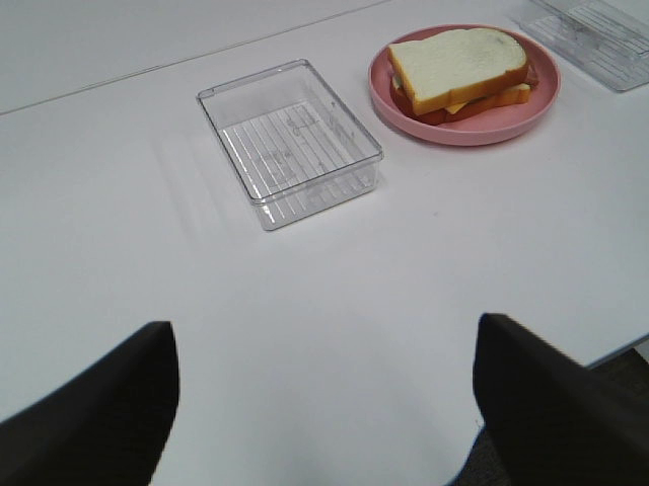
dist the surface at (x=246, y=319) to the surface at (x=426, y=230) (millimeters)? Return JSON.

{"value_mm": 181}

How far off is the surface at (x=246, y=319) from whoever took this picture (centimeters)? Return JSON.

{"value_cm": 41.3}

